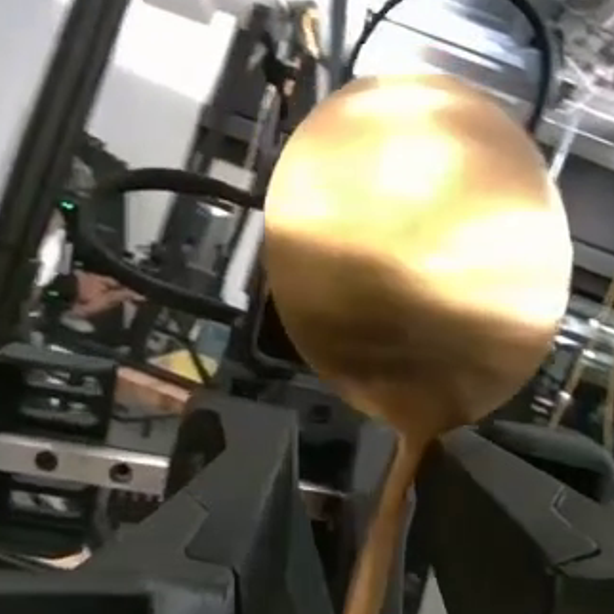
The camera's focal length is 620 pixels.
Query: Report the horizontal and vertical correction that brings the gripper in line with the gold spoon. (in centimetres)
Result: right 0.5 centimeters / up 3.7 centimeters
